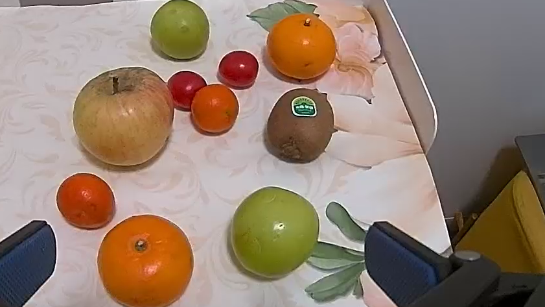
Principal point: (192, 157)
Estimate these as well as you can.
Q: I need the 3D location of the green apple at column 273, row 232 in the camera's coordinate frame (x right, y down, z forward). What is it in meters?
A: (0.040, 0.071, 0.277)
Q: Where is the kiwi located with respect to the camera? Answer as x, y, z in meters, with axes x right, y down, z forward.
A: (0.067, 0.011, 0.344)
